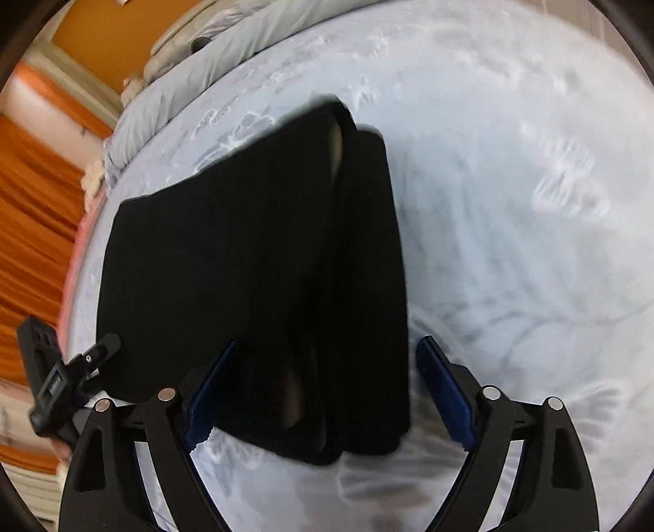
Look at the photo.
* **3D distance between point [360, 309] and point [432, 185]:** 85 mm
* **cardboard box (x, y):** not in this picture
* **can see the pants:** yes
